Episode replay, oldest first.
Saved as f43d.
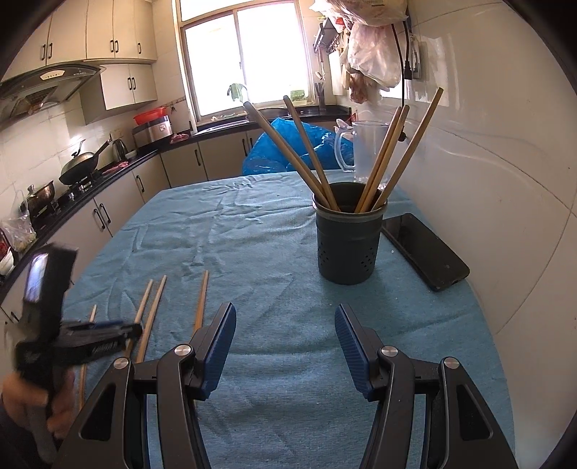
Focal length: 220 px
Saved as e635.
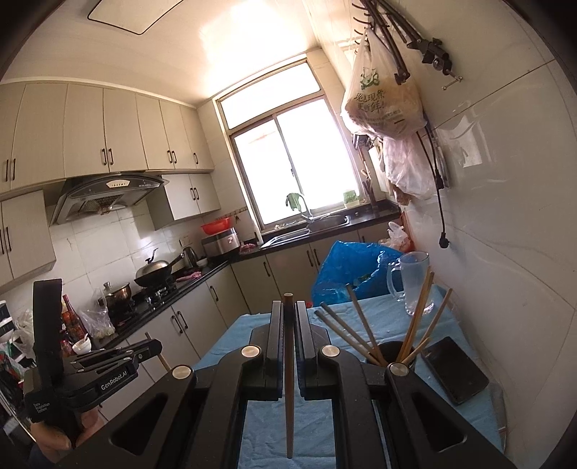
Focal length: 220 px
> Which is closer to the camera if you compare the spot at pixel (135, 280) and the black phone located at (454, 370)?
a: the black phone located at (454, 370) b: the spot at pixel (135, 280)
a
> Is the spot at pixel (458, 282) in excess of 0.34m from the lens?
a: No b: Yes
b
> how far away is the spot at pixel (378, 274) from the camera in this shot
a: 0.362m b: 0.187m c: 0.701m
c
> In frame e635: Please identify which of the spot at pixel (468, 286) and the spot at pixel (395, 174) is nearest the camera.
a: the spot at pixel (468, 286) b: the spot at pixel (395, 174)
a
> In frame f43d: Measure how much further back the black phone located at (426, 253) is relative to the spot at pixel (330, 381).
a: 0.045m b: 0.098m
b
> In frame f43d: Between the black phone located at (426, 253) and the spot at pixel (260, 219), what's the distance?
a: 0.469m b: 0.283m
b
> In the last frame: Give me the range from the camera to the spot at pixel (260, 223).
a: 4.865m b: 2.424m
b
